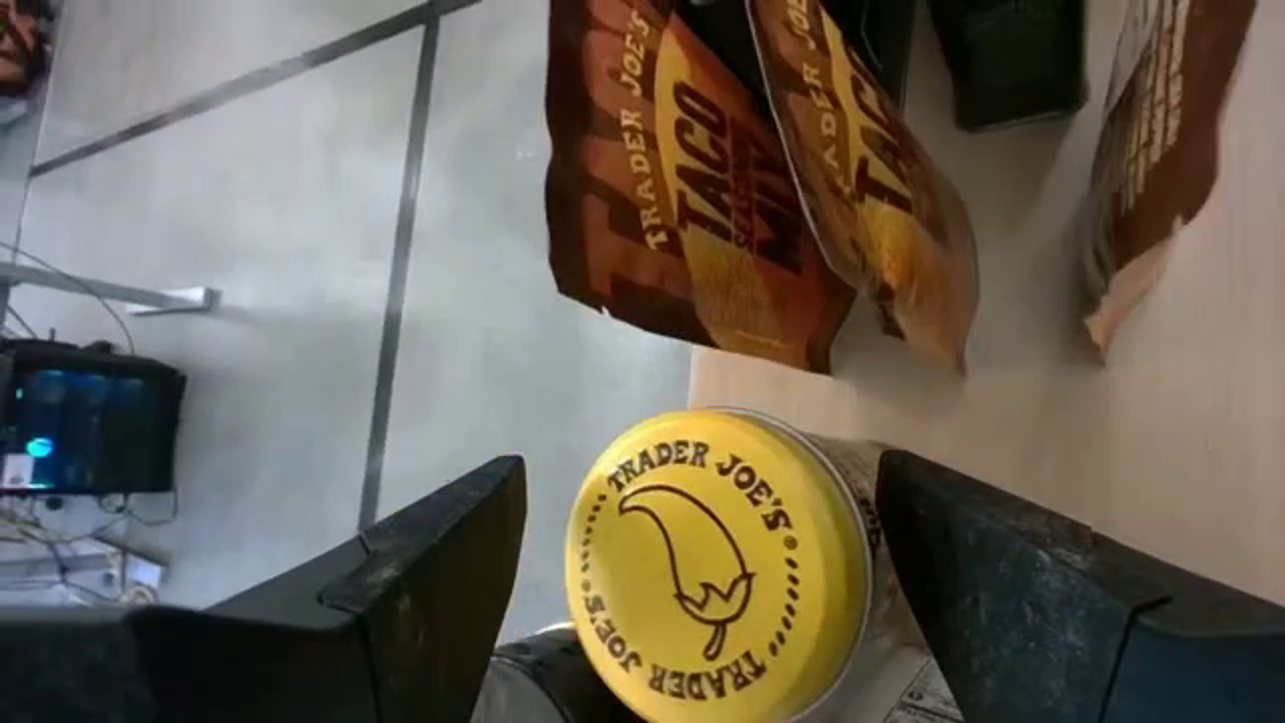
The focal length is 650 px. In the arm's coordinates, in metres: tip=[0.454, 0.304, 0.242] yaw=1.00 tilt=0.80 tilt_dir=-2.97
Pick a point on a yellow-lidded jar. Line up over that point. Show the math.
Yellow-lidded jar: pixel (713, 563)
Going straight down, the gripper lands at: (706, 480)
Error right in the image ≈ 0.009 m
Error up in the image ≈ -0.012 m
Image right, in the arm's axes = (cos(yaw), sin(yaw)) = (cos(1.00), sin(1.00)) = (0.540, 0.841)
Image up, in the arm's axes = (-sin(yaw), cos(yaw)) = (-0.841, 0.540)
Move = error right × image right + error up × image up = 0.009 × (0.540, 0.841) + (-0.012) × (-0.841, 0.540) = (0.015, 0.001) m
Target = tip + move = (0.454, 0.304) + (0.015, 0.001) = (0.469, 0.305) m
Length of the move = √(0.015² + 0.001²) = 0.015 m
Already lined up (within 0.02 m)? 0.015 < 0.02, so yes
